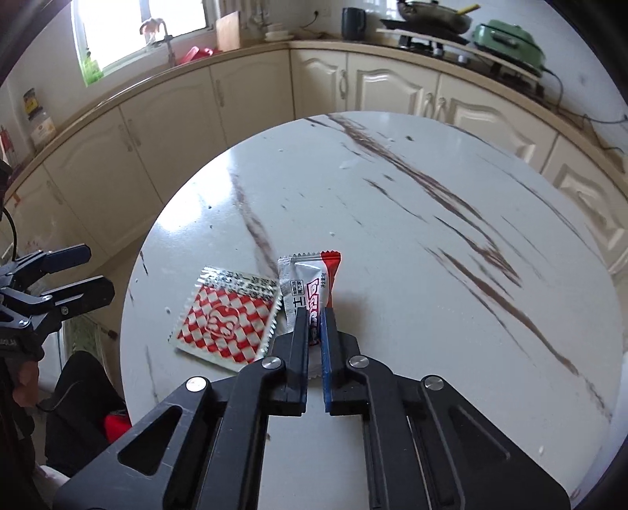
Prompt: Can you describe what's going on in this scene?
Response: A black two-jawed gripper is reaching over a round, marble-patterned table in a kitchen, with its tips at a small white and red packet. A flat packet with a red and white pattern lies just beside it. Behind the table, cream cabinets curve around the room beneath a counter with a stove, a sink and a window.

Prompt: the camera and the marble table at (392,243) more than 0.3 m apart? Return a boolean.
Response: False

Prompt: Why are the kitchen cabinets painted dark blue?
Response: The cabinets are actually a pale cream colour, not dark blue.

